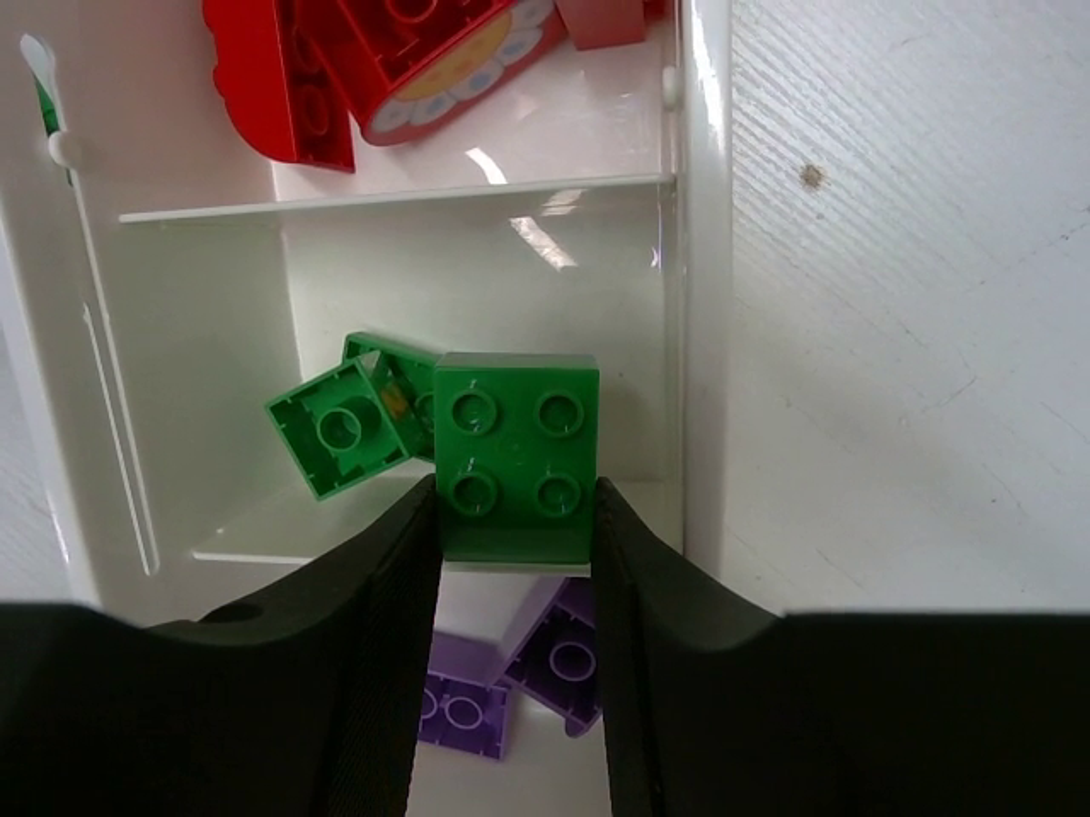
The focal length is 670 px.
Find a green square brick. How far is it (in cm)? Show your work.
Location: (516, 416)
Edges: (436, 457), (595, 457)
Size in the image = 595 - 436 = 159 px
Actual size ~ 3.3 cm
Distance from the camera = focal length * actual size / size in the image = 670 * 3.3 / 159 = 13.9 cm
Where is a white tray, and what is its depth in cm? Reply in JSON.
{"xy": [188, 281], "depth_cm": 17.3}
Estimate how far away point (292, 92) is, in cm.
17.1
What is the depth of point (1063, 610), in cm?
21.1
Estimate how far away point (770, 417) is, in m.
0.205
